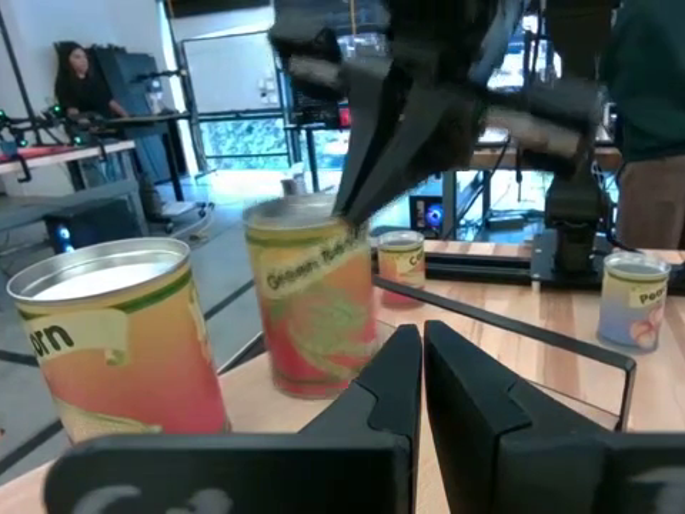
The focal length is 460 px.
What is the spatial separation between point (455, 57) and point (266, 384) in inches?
8.13

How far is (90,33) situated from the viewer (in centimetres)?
431.8

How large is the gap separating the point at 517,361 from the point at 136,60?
4734mm

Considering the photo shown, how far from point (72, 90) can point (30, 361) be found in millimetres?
2617

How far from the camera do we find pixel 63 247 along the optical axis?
321.1cm

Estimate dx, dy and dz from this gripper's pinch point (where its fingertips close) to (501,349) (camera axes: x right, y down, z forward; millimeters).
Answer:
(175, 91, 437)

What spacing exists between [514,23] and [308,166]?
15.761 feet

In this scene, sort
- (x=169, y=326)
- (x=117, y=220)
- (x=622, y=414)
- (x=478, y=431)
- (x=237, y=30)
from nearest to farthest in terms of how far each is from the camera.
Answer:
(x=478, y=431)
(x=169, y=326)
(x=622, y=414)
(x=117, y=220)
(x=237, y=30)

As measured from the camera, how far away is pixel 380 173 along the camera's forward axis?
0.226 metres

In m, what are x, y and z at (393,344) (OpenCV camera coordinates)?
(0.010, 0.017, 0.089)

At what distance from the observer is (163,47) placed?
16.507ft

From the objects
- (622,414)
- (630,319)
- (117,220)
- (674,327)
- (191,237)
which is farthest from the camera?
(191,237)

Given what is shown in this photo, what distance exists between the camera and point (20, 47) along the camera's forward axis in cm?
384.7

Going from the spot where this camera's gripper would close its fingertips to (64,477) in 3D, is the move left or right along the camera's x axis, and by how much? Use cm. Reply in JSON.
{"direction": "left", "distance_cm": 4.0}

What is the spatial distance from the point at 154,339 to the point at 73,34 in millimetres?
4992

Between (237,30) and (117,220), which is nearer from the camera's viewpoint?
(117,220)

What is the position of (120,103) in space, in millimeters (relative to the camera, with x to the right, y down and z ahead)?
(-1911, -1328, 4135)

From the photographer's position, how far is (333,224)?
22.8cm

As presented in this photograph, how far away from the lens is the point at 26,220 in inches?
122.94

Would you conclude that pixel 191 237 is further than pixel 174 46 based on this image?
No

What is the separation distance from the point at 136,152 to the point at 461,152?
435.4cm

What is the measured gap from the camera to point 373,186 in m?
0.226

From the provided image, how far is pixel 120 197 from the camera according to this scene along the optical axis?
138.99 inches

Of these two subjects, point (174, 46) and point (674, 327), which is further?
point (174, 46)

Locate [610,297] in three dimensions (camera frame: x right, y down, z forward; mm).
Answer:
(308, 47, 508)

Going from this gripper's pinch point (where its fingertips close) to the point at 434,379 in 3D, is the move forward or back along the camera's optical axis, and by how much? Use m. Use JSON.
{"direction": "back", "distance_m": 0.022}

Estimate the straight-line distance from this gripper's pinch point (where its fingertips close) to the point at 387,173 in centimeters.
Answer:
13.2
